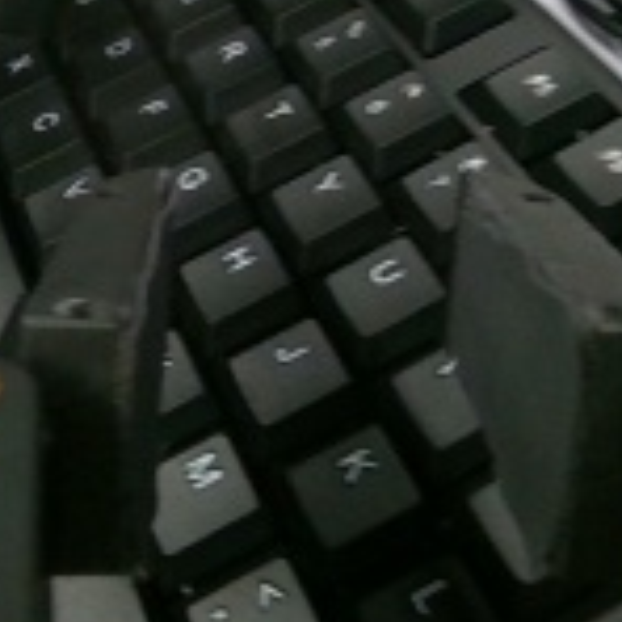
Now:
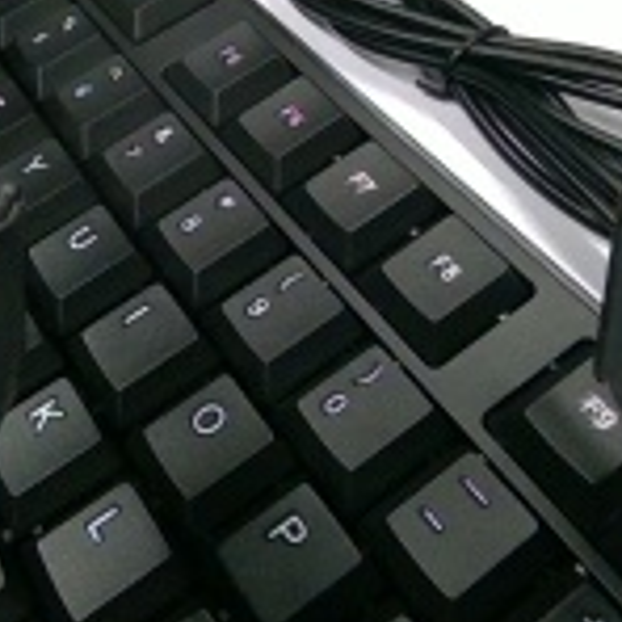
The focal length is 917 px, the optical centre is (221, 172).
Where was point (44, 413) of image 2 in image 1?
[354, 461]
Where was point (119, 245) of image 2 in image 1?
[427, 285]
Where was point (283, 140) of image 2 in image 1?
[609, 188]
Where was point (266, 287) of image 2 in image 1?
hidden
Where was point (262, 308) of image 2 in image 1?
hidden
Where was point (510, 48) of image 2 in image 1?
out of view
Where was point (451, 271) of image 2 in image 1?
out of view
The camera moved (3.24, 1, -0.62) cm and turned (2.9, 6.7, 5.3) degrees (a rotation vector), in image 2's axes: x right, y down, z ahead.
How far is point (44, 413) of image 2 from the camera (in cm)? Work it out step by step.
Same point in image 1: (354, 461)
Lens distortion: small
With the camera's turn undone = (354, 461) rotated by (-2.9, -6.7, -5.3) degrees = (276, 500)
Parallax in x = 276 − 44 = 232 px
Pixels from centre = 276 − 221 = 55 px
Depth = (focal length × move right − pixels from centre × move ahead) ÷ parallax = (917 × 3.24 − 55 × (-0.62)) ÷ 232 = (2971.08 − (-34.1)) ÷ 232 = 3005.18 ÷ 232 = 13.0 cm
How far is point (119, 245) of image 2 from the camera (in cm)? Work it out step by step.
Same point in image 1: (427, 285)
Lens distortion: small
With the camera's turn undone = (427, 285) rotated by (-2.9, -6.7, -5.3) degrees = (329, 315)
Parallax in x = 329 − 119 = 210 px
Pixels from centre = 329 − 221 = 108 px
Depth = (focal length × move right − pixels from centre × move ahead) ÷ parallax = (917 × 3.24 − 108 × (-0.62)) ÷ 210 = (2971.08 − (-66.96)) ÷ 210 = 3038.04 ÷ 210 = 14.5 cm
